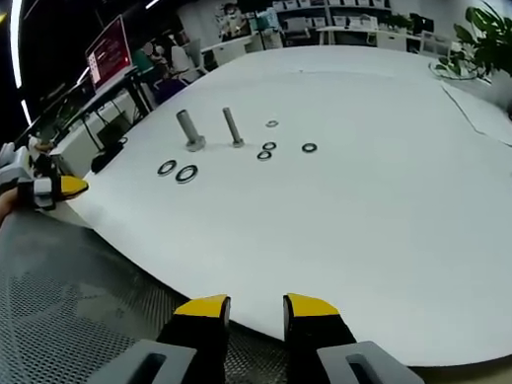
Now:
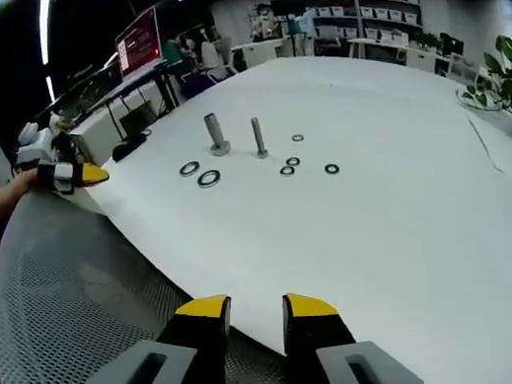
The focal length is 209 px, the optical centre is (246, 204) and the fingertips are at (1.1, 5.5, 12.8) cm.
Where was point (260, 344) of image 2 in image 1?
[262, 335]
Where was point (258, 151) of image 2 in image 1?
[234, 141]
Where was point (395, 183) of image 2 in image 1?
[375, 155]
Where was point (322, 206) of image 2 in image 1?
[303, 186]
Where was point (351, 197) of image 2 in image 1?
[332, 174]
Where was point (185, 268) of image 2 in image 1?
[174, 268]
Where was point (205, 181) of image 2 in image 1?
[183, 177]
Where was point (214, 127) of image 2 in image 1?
[187, 124]
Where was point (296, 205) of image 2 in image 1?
[277, 188]
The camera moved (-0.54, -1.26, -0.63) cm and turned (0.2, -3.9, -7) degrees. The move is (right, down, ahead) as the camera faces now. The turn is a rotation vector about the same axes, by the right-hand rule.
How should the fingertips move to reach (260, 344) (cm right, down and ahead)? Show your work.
Match in image 1: (262, 335)
Lens distortion: too large to triangulate
Depth by eye: about 13.5 cm
Right of the camera: about 1.1 cm
Down from the camera: about 10.8 cm
Offset = (right, down, depth) - fingertips = (1.1, 10.8, 13.5) - (1.1, 5.5, 12.8) = (0.0, 5.3, 0.7) cm
Is that point where the fingertips would close? no
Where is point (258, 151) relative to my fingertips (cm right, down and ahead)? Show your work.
Match in image 1: (234, 141)
Lens distortion: small
With the camera's turn undone = (234, 141) rotated by (-0.2, 3.9, 7) degrees = (256, 142)
Disparity in y = 142 - 151 = -9 px, too small to triangulate
Depth by eye: about 29.9 cm
Right of the camera: about 1.8 cm
Down from the camera: about -7.8 cm
Offset = (right, down, depth) - fingertips = (1.8, -7.8, 29.9) - (1.1, 5.5, 12.8) = (0.7, -13.3, 17.1) cm
Is that point where the fingertips would close? no
